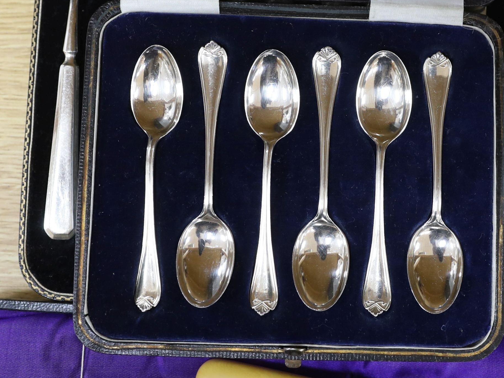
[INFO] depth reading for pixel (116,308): 30.2cm
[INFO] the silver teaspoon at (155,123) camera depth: 30.8cm
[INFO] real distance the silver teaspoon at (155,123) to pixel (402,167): 10.5cm
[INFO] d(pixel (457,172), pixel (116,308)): 15.1cm
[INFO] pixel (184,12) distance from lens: 31.2cm
